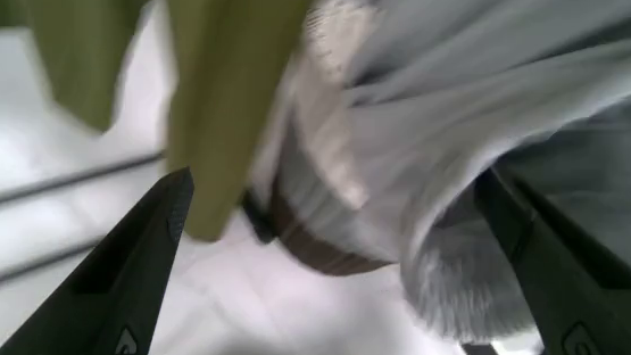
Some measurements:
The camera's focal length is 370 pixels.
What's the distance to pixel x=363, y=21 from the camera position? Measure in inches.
approximately 24.8 inches
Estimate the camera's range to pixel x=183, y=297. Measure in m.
approximately 0.710 metres
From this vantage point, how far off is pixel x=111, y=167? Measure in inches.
approximately 29.2 inches
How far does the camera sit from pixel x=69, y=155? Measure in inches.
approximately 28.4 inches
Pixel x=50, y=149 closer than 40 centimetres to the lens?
no
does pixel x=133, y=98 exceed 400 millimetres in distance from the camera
yes
